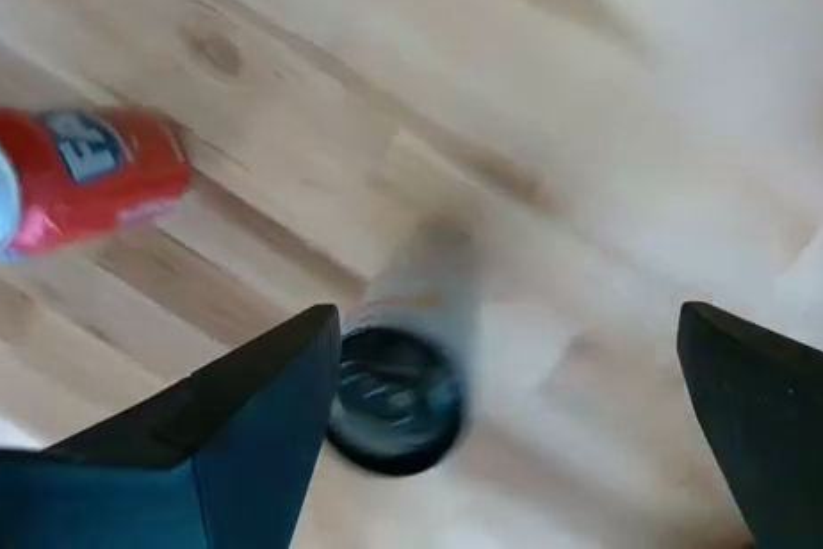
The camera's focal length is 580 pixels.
Hey, the gripper's getting a bit close to the Fanta can at column 38, row 182 — which way should it scoot sideways to back off? right
Seen from the wrist camera, is moving the dark can at column 405, row 378 toward the Fanta can at column 38, row 182 a move to the right or to the left? left
To get to the Fanta can at column 38, row 182, does the dark can at column 405, row 378 need to travel up or down in the frame? up
